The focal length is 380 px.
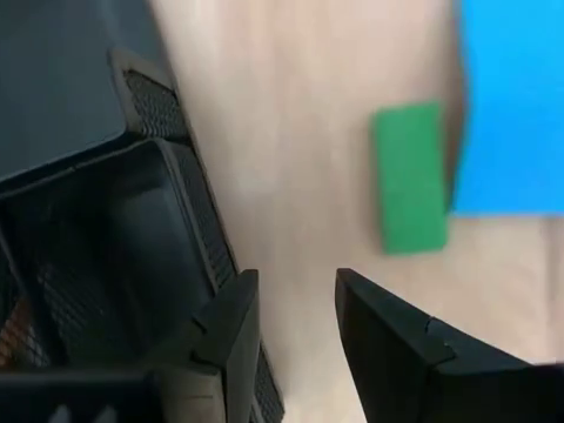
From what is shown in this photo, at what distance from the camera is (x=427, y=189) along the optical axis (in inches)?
4.86

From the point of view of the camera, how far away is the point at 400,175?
0.123 meters

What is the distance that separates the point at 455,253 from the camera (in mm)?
128

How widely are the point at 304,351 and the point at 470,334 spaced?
56 mm

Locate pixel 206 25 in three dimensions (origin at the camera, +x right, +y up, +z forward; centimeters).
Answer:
(-2.5, 6.1, 12.4)

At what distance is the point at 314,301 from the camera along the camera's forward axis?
0.436ft

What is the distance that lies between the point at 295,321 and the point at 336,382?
0.027 meters

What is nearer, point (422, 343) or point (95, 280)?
point (422, 343)

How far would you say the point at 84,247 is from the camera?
13.4cm

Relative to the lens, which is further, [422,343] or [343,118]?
[343,118]

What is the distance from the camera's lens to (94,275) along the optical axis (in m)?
0.136

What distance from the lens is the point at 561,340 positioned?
0.130 meters

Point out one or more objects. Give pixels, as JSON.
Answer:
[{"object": "organizer", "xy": [55, 223]}]

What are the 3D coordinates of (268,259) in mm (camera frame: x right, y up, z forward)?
(-5, -17, 132)

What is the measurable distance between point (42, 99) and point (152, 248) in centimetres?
6.6

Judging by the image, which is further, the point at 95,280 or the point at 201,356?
the point at 95,280

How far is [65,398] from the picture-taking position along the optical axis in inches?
1.34
